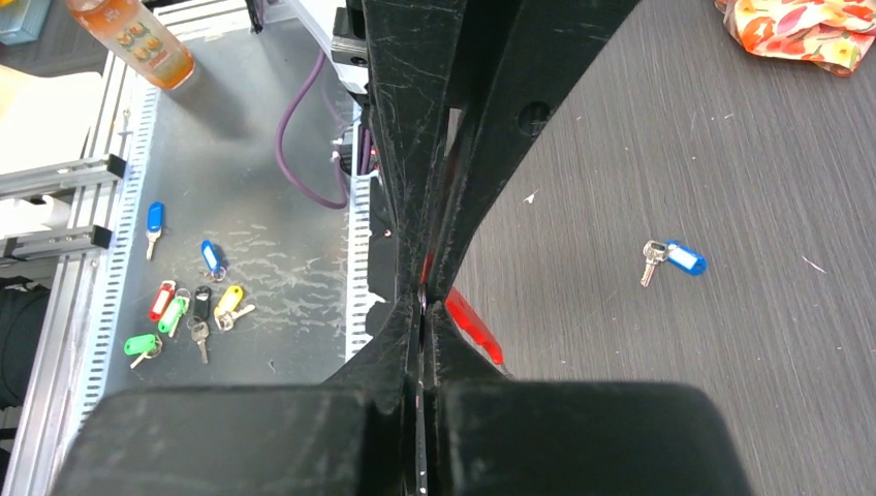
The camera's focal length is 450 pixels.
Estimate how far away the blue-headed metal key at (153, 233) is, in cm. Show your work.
Real span ≈ 8.6 cm
Opposite edges: (150, 260), (157, 201)
Apparent span = √((157 − 150)² + (260 − 201)²) = 59 px
Distance from the camera = focal length × real span / apparent span = 450 × 8.6 / 59 = 65.6 cm
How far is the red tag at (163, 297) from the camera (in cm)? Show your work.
Real span ≈ 5.7 cm
Opposite edges: (152, 320), (172, 281)
Apparent span = √((172 − 152)² + (320 − 281)²) = 44 px
Distance from the camera = focal length × real span / apparent span = 450 × 5.7 / 44 = 58.3 cm
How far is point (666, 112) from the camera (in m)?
0.528
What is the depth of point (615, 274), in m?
0.486
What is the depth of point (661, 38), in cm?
55.7
